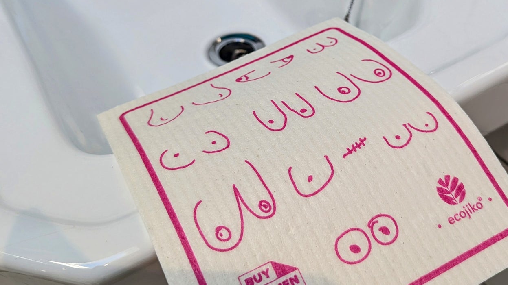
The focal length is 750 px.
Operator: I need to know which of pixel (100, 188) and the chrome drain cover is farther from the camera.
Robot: The chrome drain cover.
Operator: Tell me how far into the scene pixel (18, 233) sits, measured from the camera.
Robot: 44.6 cm.
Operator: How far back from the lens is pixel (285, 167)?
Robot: 45.6 cm.
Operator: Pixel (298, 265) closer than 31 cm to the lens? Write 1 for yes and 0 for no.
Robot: 0
